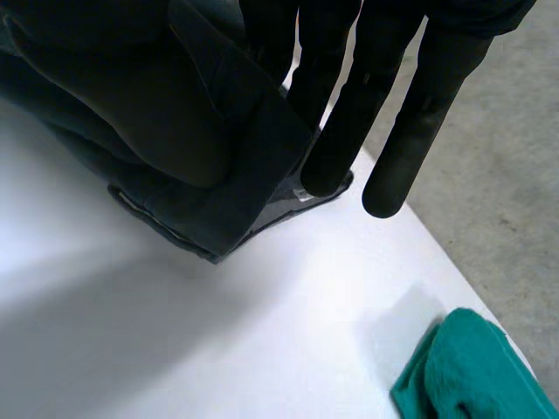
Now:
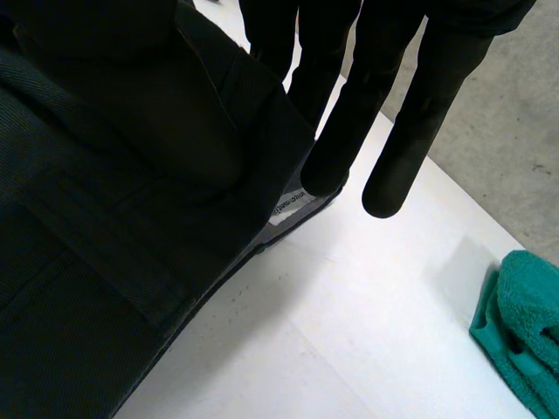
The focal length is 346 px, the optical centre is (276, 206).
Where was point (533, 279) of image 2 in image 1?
[468, 343]
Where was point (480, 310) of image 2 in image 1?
[408, 369]
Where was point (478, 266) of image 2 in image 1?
[421, 319]
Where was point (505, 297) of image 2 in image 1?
[432, 360]
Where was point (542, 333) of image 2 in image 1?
[457, 408]
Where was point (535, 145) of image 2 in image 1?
[504, 200]
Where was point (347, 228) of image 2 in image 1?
[279, 268]
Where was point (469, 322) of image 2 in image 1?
[392, 382]
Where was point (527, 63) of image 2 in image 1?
[505, 118]
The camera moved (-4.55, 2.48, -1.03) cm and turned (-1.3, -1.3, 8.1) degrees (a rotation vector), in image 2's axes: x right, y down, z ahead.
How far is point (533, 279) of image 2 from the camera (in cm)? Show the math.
In image 1: (468, 343)
Lens distortion: small
With the camera's turn undone = (468, 343) rotated by (1.3, 1.3, -8.1) degrees = (494, 307)
Disparity in x = 494 - 533 = -39 px
Pixels from centre = 494 - 276 = 218 px
Depth = (focal length * move right - pixels from centre * move ahead) / disparity = (346 * (-4.55) - 218 * (-1.03)) / (-39) = (-1574.3 - (-224.54)) / (-39) = -1349.76 / (-39) = 34.6 cm
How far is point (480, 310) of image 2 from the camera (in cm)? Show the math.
In image 1: (408, 369)
Lens distortion: small
With the camera's turn undone = (408, 369) rotated by (1.3, 1.3, -8.1) degrees = (437, 340)
Disparity in x = 437 - 480 = -43 px
Pixels from centre = 437 - 276 = 161 px
Depth = (focal length * move right - pixels from centre * move ahead) / disparity = (346 * (-4.55) - 161 * (-1.03)) / (-43) = (-1574.3 - (-165.83)) / (-43) = -1408.47 / (-43) = 32.8 cm
